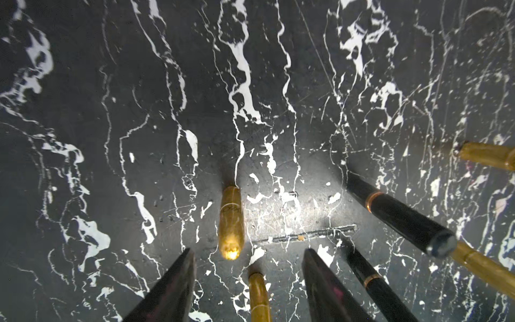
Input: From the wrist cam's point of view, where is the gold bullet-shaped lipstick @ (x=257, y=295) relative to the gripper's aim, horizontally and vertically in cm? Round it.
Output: 1 to the right; 11 down
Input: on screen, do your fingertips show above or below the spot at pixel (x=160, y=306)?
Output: above
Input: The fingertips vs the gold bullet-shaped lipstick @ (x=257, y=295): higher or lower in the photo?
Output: higher
